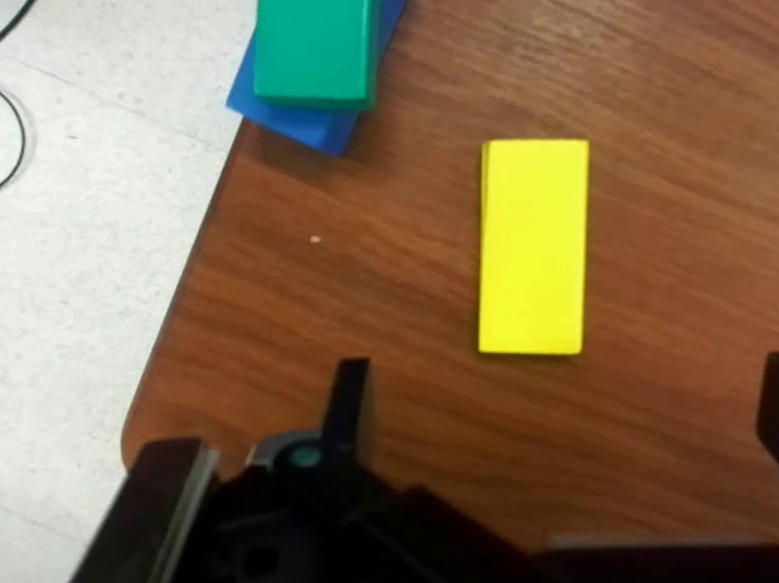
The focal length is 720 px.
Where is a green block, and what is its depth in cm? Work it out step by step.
Pixel: (316, 50)
Edges: (256, 27), (376, 30)
Span in pixels = sqrt((376 - 256)^2 + (30 - 27)^2) = 120 px
True span: about 3.0 cm
Depth = focal length * true span / span in pixels = 720 * 3.0 / 120 = 18.0 cm
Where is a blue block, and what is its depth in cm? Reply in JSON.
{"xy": [320, 128], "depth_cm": 19.3}
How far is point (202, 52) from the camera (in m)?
0.976
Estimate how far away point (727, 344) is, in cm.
22.3
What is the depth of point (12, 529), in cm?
107.4
